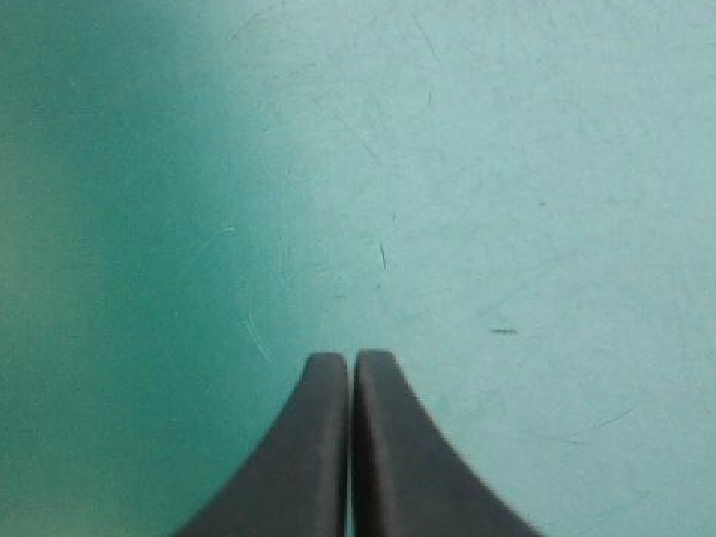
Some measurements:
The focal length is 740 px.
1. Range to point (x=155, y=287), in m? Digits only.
0.278
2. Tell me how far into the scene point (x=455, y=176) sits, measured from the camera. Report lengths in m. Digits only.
0.291
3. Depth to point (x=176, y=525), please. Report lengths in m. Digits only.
0.247
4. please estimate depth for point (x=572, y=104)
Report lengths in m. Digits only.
0.300
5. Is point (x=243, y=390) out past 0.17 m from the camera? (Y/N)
Y
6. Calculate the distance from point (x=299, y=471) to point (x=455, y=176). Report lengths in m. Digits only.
0.221
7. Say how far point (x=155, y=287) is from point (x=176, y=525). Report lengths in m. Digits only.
0.084
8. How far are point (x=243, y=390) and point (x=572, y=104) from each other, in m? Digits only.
0.172
